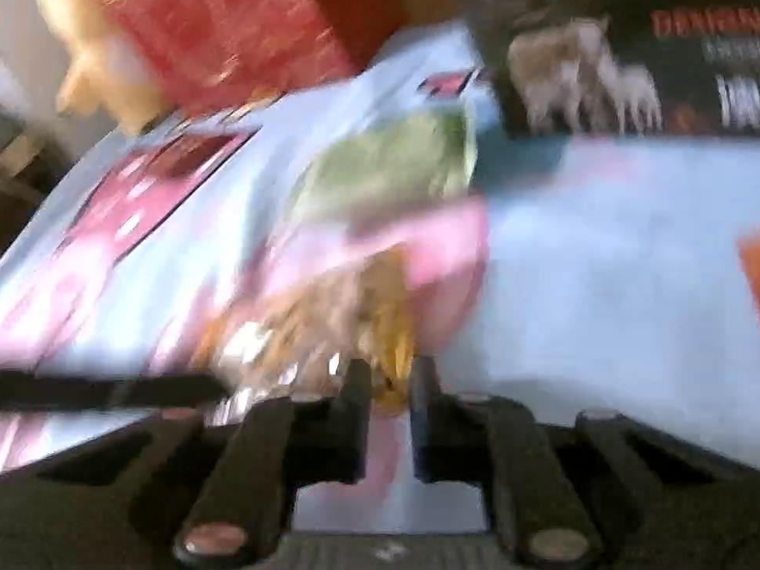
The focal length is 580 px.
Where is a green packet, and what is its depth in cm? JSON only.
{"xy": [416, 159], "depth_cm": 22.7}
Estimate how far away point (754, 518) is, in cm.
5.2
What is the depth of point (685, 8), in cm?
16.2
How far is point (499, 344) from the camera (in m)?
0.171
